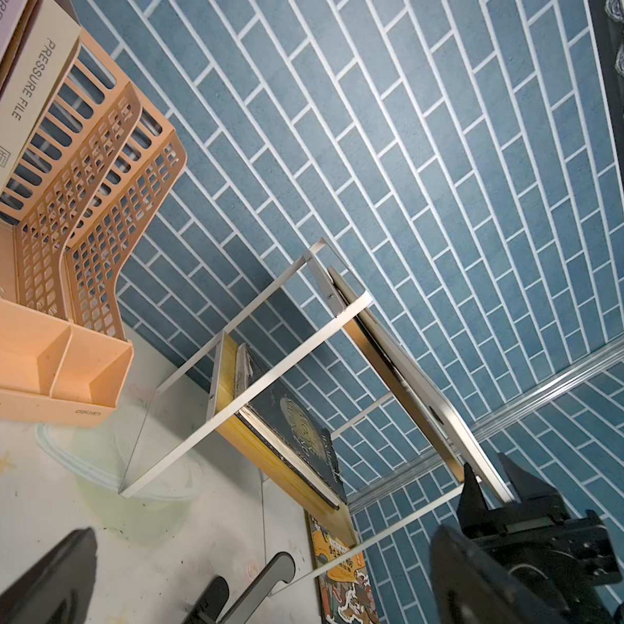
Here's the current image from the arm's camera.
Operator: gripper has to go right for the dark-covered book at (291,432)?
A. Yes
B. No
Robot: A
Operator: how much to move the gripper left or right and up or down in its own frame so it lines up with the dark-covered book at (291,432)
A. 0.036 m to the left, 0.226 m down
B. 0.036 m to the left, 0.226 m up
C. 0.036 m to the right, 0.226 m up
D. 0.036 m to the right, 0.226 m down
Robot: D
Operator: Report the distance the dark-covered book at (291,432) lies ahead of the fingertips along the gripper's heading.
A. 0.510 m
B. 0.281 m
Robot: B
